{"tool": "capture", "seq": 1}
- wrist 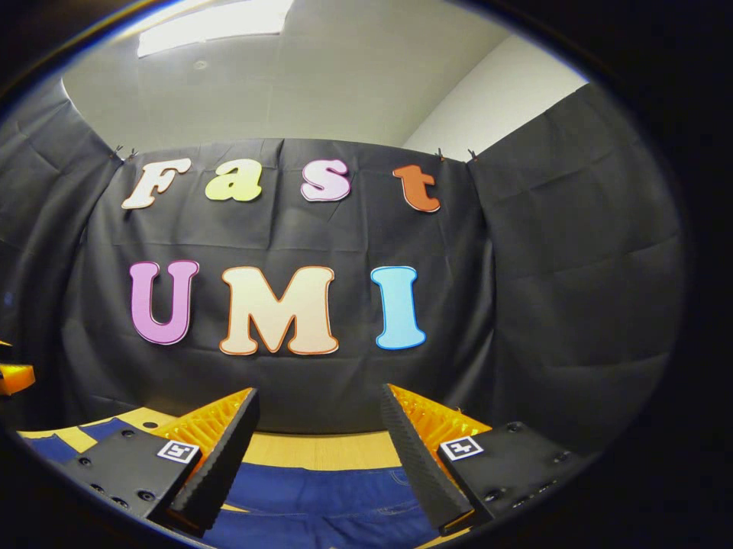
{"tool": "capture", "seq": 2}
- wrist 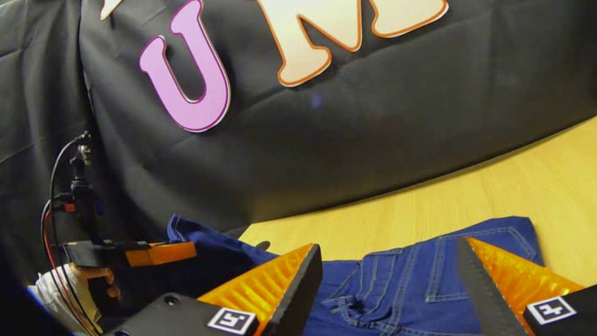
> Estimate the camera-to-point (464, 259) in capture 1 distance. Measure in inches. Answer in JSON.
{"answer_in": 35.5}
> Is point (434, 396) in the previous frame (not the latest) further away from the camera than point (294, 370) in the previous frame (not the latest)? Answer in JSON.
{"answer": true}
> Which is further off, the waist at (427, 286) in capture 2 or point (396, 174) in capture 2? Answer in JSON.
{"answer": "point (396, 174) in capture 2"}
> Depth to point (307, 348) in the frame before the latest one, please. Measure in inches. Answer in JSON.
{"answer_in": 26.2}
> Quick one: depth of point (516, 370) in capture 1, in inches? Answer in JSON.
{"answer_in": 30.0}
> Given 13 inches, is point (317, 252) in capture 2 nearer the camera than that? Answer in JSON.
{"answer": true}
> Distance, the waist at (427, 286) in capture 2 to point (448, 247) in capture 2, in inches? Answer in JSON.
{"answer_in": 2.5}
